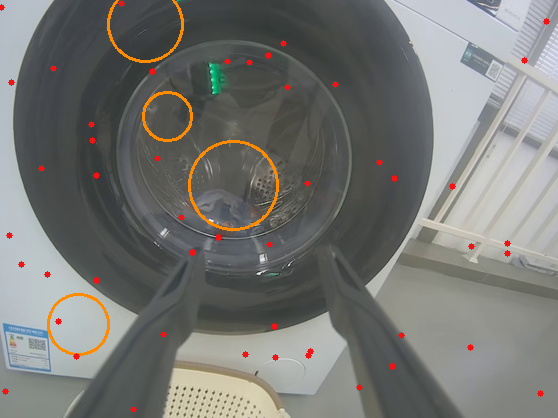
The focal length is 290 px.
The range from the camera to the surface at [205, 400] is 46.6 centimetres.
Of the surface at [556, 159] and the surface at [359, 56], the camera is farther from the surface at [556, 159].
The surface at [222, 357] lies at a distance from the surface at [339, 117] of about 44.6 centimetres.
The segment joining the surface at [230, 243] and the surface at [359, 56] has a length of 31.7 centimetres.
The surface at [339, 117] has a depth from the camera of 33.8 centimetres.
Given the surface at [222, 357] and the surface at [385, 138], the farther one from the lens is the surface at [222, 357].
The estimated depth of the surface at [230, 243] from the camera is 45.6 centimetres.
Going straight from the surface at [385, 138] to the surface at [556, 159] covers 130.7 centimetres.
